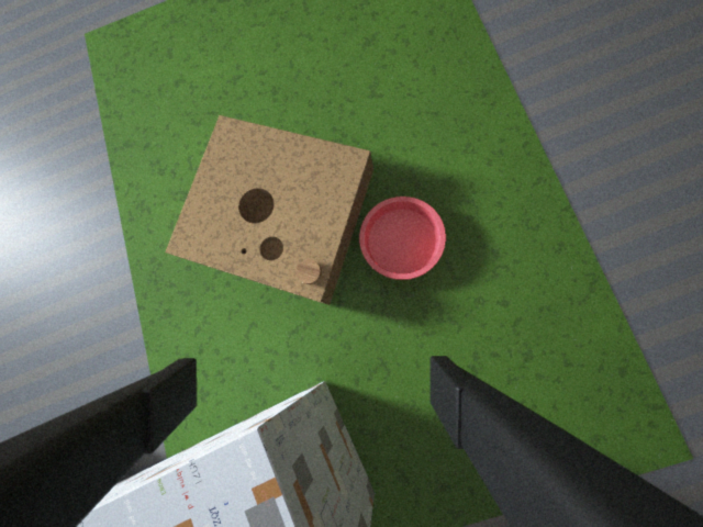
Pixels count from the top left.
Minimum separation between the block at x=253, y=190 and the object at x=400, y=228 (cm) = 1
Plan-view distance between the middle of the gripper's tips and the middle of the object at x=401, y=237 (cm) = 10
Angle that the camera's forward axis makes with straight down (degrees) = 13
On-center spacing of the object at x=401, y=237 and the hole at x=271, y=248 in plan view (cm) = 11
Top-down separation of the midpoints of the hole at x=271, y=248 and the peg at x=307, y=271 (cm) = 4
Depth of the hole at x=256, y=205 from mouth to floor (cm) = 2
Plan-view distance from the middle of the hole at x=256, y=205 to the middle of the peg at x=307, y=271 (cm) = 8
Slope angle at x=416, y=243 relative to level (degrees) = 0
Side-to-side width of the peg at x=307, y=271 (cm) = 2
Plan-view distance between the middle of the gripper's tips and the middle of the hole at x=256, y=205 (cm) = 15
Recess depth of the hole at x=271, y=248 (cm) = 1
